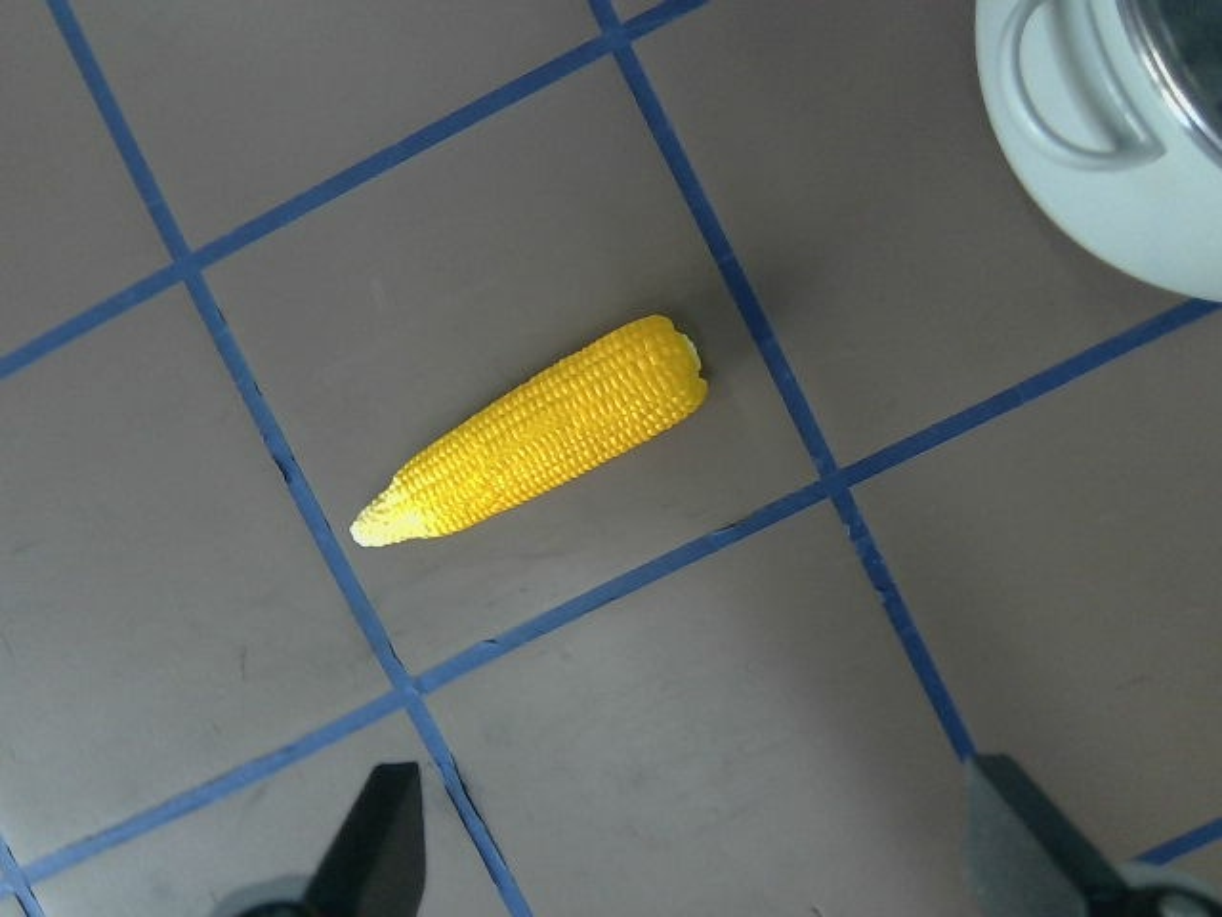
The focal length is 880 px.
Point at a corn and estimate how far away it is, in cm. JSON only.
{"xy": [634, 383], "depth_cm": 39.3}
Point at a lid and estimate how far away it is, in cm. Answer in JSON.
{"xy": [1173, 65], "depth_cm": 28.1}
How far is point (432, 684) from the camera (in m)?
0.45
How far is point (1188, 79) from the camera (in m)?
0.28
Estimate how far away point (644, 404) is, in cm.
39.5
